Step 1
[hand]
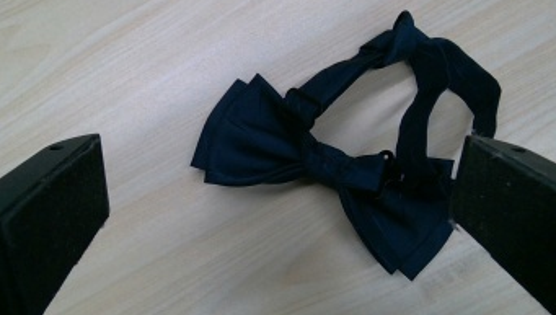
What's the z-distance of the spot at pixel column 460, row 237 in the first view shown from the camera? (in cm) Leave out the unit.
16.4
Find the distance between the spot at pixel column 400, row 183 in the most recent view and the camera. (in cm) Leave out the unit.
15.5
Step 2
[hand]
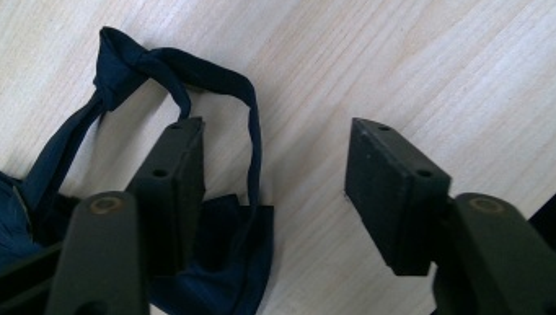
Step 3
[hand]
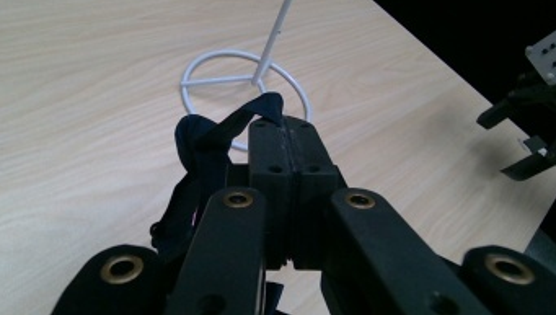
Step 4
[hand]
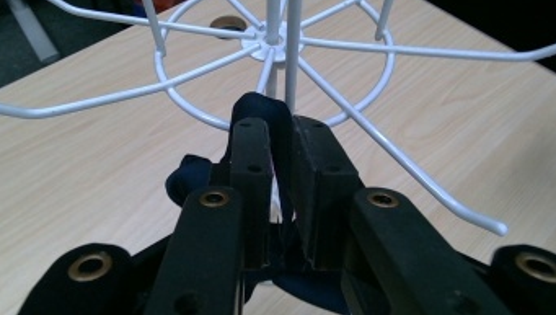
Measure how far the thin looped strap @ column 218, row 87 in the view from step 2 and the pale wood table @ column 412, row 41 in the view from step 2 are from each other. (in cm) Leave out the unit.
6.8
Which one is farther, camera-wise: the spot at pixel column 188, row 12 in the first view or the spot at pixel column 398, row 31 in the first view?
spot at pixel column 188, row 12 in the first view
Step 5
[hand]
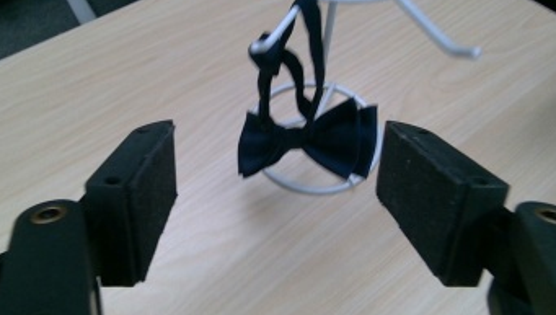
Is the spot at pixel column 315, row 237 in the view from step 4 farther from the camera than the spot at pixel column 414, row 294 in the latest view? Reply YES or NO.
NO
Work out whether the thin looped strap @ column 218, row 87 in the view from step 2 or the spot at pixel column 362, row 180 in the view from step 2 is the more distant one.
thin looped strap @ column 218, row 87 in the view from step 2
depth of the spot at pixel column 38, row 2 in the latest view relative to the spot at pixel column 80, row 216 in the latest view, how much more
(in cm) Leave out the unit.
132.2
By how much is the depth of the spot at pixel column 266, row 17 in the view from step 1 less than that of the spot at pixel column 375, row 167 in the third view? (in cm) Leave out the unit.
19.6
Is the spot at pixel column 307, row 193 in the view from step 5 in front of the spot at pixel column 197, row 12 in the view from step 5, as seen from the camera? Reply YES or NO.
YES
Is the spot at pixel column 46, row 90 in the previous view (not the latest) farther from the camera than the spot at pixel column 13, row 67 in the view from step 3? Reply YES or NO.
YES
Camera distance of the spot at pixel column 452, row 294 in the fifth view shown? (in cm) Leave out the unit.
30.0
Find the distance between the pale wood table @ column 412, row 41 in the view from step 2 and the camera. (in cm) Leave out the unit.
12.1
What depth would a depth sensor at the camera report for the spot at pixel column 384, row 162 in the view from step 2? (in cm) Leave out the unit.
8.5
